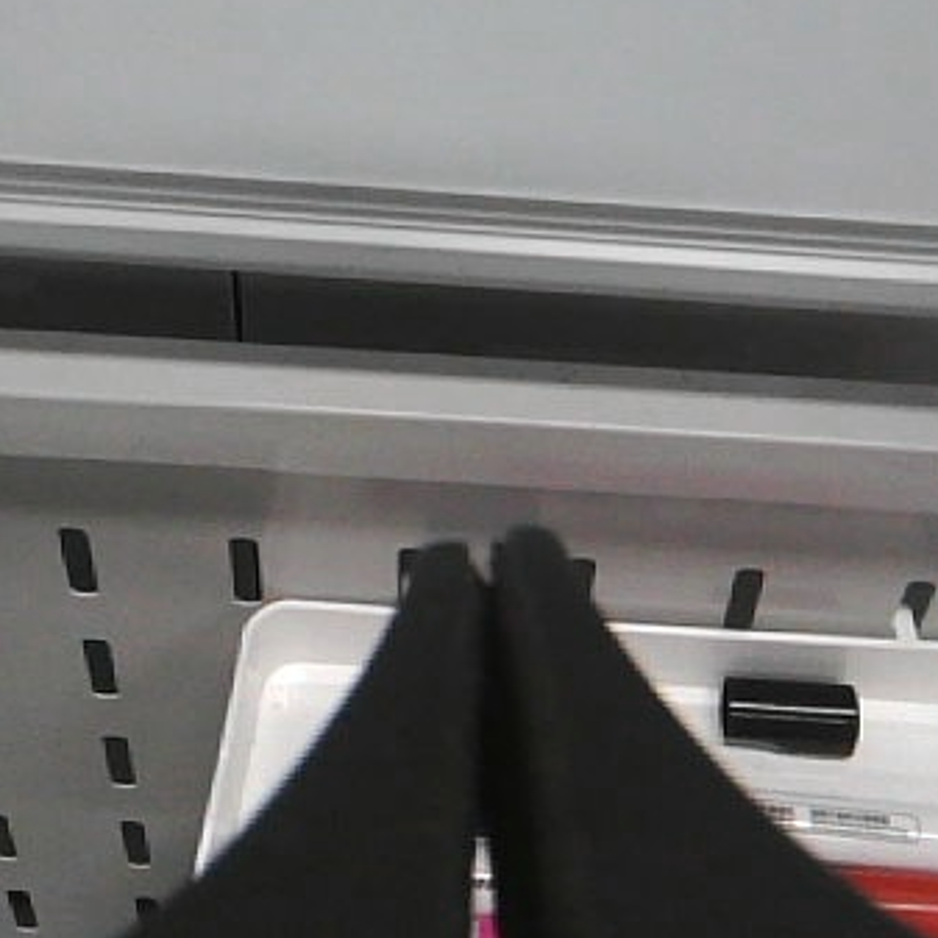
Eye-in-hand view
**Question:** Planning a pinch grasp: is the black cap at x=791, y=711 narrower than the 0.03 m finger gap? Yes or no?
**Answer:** Yes.

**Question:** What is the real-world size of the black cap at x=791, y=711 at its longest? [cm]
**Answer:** Roughly 3 cm at its longest.

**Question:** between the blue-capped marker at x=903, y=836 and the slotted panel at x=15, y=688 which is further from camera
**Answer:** It's the slotted panel.

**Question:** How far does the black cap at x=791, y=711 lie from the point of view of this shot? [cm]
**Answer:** I'd estimate 33 cm.

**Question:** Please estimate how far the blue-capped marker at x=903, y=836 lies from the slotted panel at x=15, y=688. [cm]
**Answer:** approx 23 cm

